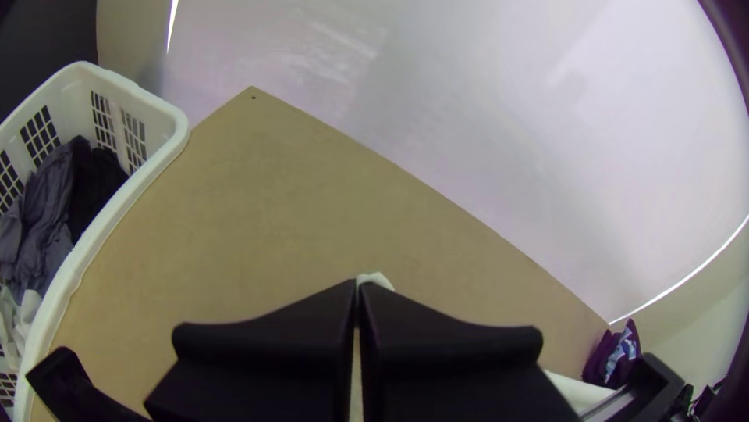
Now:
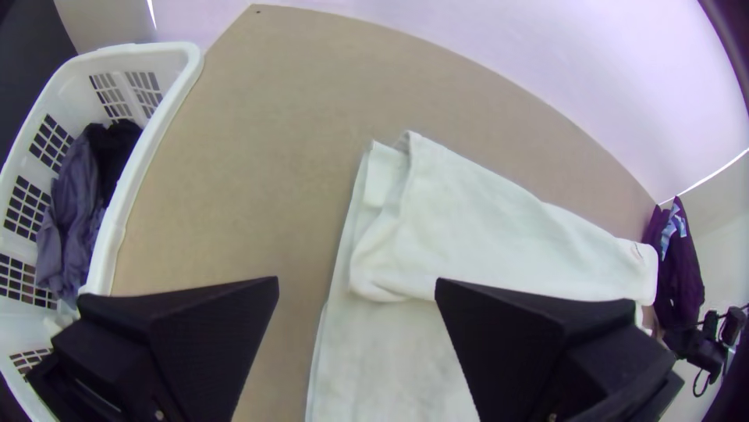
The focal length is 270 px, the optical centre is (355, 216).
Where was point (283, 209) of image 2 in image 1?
[226, 317]
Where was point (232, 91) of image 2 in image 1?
[206, 180]
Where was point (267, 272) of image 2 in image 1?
hidden
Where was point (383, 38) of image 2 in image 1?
[361, 157]
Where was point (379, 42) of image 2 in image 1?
[356, 161]
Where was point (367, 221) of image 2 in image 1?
hidden
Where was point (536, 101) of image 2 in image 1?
[497, 235]
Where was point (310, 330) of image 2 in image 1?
out of view
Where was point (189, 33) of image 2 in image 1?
[192, 84]
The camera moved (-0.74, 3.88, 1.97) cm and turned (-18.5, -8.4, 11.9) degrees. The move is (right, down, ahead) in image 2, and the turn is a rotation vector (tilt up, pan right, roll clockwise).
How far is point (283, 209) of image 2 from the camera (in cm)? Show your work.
In image 1: (226, 317)
Lens distortion: too large to triangulate
Depth by eye ~ 21.1 cm
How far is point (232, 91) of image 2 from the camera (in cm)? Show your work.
In image 1: (206, 180)
Lens distortion: too large to triangulate
Depth by eye ~ 23.8 cm
